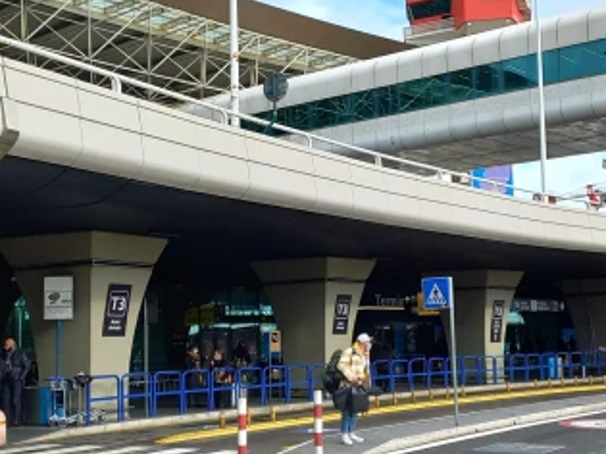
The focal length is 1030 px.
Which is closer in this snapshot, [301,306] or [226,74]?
[301,306]

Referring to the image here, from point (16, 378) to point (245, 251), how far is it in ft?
29.1

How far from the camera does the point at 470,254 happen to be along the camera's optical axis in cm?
3248

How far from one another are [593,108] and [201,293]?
60.8ft

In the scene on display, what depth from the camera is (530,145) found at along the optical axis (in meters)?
49.1

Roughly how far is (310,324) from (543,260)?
10112 millimetres

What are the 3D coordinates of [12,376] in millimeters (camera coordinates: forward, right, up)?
(20943, -5938, -3047)

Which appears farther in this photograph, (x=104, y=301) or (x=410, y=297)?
(x=410, y=297)

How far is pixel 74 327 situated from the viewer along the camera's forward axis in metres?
22.3

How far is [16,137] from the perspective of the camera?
14359 mm

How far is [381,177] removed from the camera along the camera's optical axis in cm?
2370

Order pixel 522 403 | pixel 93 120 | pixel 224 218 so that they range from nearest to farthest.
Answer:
pixel 93 120 < pixel 224 218 < pixel 522 403

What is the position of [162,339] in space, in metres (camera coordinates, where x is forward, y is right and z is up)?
(36.66, -5.02, -4.02)

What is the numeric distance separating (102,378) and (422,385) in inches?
706

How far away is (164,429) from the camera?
2164 centimetres

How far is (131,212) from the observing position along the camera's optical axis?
20.1 meters

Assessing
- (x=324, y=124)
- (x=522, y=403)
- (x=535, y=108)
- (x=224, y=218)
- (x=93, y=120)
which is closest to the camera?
(x=93, y=120)

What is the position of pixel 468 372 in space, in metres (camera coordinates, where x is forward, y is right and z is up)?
(37.03, 5.97, -5.24)

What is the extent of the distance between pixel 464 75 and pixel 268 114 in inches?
479

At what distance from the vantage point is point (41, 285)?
22.9 metres

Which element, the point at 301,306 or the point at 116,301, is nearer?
the point at 116,301

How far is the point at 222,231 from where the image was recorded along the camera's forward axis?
2395cm

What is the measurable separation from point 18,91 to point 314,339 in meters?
16.5
